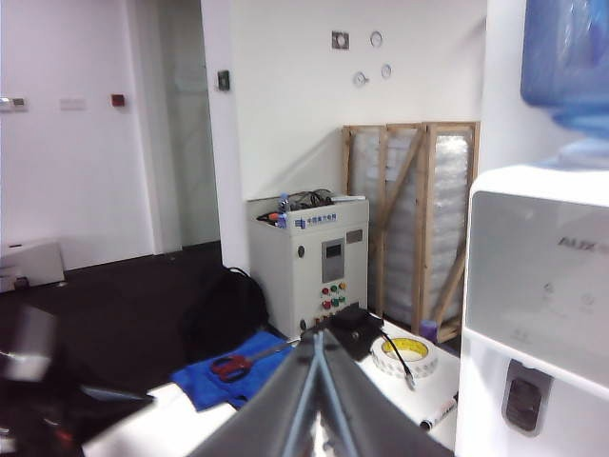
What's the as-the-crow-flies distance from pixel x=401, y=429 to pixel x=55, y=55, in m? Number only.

3.882

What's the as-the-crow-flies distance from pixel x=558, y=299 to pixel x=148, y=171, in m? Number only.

3.721

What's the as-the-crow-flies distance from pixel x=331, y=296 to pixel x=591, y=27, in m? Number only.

1.897

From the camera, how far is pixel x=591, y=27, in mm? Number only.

356

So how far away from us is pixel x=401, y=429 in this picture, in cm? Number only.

6.1

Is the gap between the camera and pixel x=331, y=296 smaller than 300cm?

yes

